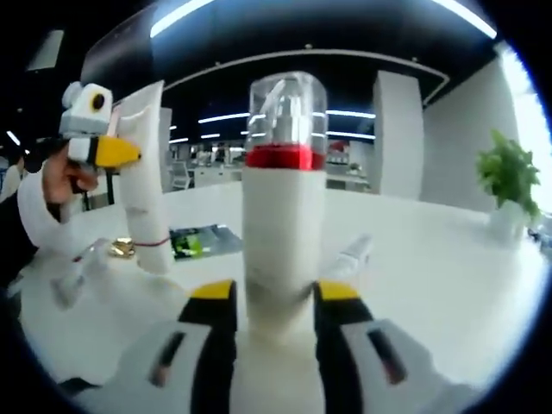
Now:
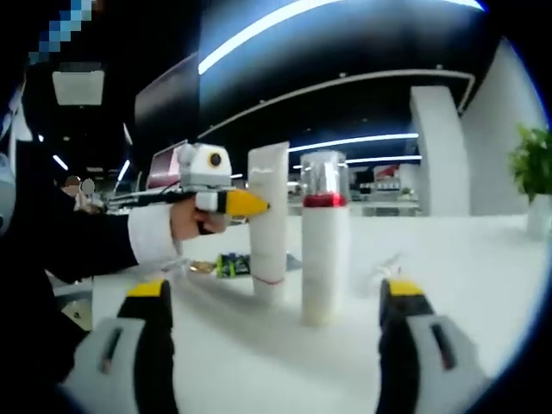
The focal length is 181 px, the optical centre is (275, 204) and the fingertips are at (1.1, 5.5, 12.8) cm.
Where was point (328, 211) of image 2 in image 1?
[286, 175]
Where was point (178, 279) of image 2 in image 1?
[96, 268]
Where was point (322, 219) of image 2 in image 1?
[276, 186]
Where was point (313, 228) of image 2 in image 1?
[260, 197]
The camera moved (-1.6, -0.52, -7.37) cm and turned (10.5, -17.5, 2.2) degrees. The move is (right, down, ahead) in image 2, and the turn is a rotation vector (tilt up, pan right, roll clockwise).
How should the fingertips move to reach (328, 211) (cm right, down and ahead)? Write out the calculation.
In image 1: (286, 175)
Lens distortion: too large to triangulate
Depth by eye ~ 14.7 cm
Right of the camera = (x - centre x) * depth / focal length = (328 - 275) * 14.7 / 181 = 4.3 cm
Down from the camera = (y - centre y) * depth / focal length = (211 - 204) * 14.7 / 181 = 0.6 cm
Offset = (right, down, depth) - fingertips = (4.3, 0.6, 14.7) - (1.1, 5.5, 12.8) = (3.2, -4.9, 1.9) cm
Would closing now pinch that exact spot? no
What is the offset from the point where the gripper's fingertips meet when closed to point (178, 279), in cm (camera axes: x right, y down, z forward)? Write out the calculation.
In image 1: (96, 268)
Lens distortion: too large to triangulate
Depth by eye ~ 24.7 cm
Right of the camera ~ -15.7 cm
Down from the camera ~ 12.2 cm
Offset = (right, down, depth) - fingertips = (-15.7, 12.2, 24.7) - (1.1, 5.5, 12.8) = (-16.8, 6.7, 11.9) cm
Would closing now pinch that exact spot? no
